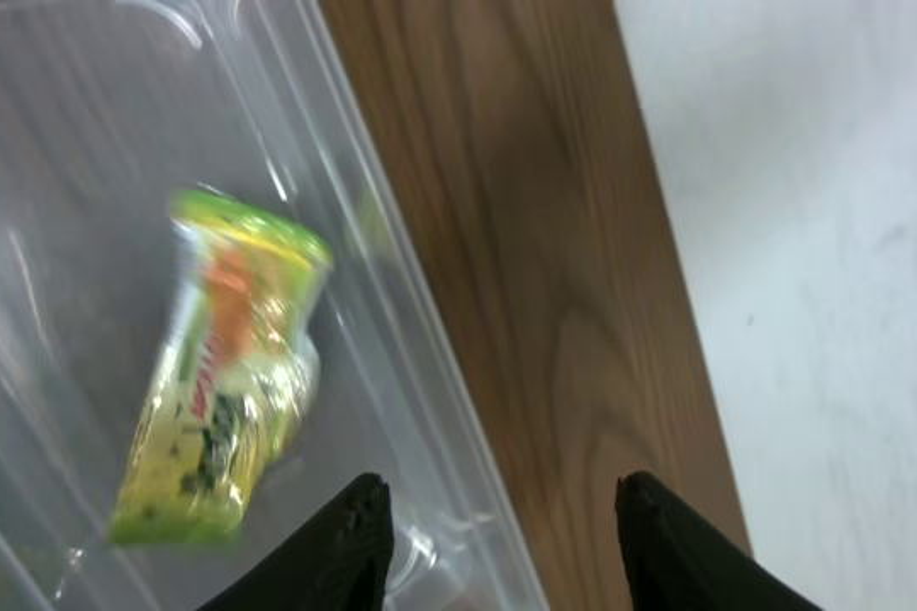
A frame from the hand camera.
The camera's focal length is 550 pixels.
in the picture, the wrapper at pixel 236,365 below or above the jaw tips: Above.
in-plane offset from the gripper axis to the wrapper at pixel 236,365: 10 centimetres to the left and 4 centimetres down.
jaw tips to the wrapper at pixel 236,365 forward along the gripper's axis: 11 centimetres.
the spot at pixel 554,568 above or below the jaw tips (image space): Below.
